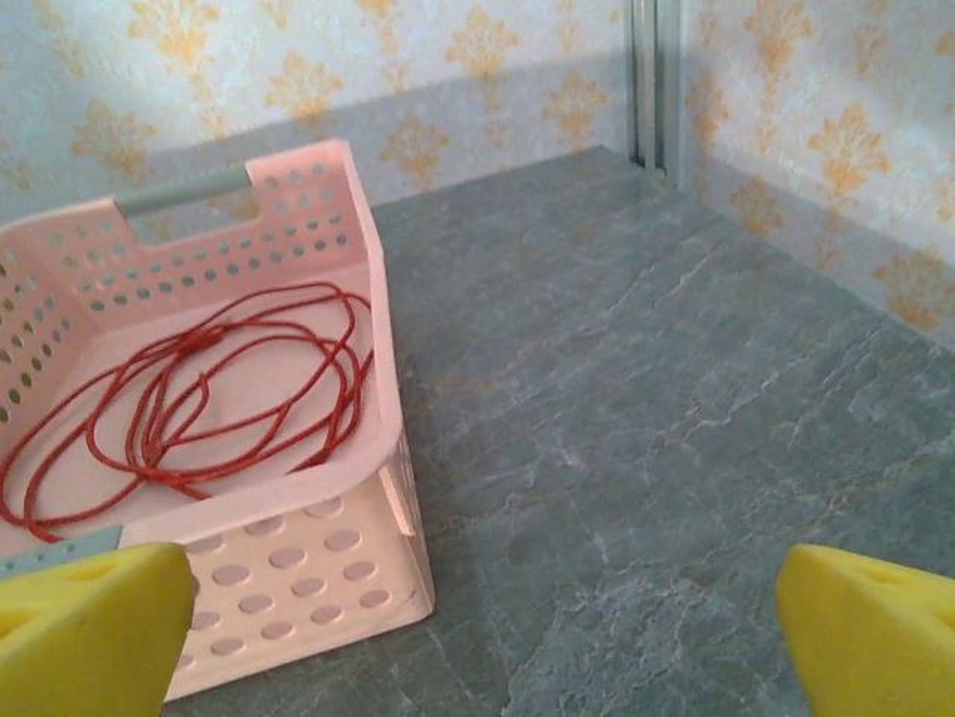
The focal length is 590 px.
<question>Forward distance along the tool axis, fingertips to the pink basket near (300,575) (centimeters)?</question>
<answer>Approximately 4.1 centimeters.</answer>
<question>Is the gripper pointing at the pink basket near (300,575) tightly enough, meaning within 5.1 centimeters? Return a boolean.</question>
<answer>False</answer>
